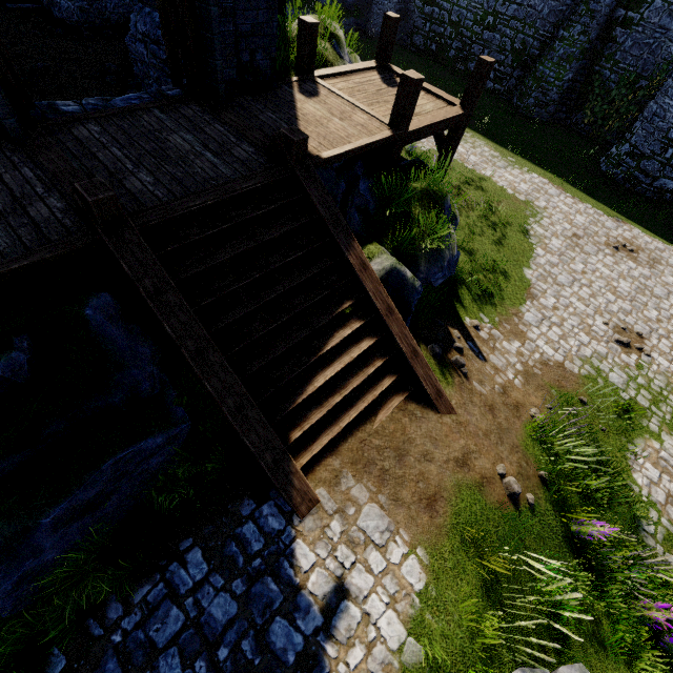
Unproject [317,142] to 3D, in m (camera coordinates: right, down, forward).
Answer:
(-0.37, -3.67, 6.36)

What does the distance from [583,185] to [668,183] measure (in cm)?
447

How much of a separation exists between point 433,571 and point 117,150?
25.4ft

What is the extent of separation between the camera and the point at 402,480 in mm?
5238

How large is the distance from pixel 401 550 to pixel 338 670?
147cm

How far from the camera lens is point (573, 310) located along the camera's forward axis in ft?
36.1

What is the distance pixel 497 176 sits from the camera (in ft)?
51.1

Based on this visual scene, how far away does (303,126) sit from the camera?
261 inches

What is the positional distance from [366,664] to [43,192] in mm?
7079

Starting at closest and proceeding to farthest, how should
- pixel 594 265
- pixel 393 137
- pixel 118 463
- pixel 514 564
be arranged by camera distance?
1. pixel 118 463
2. pixel 514 564
3. pixel 393 137
4. pixel 594 265

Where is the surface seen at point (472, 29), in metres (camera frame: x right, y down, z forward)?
(9.11, -20.51, 22.52)

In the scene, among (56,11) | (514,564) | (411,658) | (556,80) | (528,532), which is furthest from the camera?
(556,80)

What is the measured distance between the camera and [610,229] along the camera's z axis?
567 inches

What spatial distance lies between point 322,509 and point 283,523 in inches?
21.9

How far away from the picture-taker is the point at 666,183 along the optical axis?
55.7 feet

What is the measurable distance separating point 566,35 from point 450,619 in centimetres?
2744

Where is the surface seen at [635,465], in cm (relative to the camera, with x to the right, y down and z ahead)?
(724, 312, 815)

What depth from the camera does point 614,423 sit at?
8789 millimetres

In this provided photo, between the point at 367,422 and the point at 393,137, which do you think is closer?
the point at 367,422

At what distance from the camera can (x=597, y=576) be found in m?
6.34

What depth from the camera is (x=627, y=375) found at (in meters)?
9.77

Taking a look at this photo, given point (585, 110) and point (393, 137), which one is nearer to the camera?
point (393, 137)
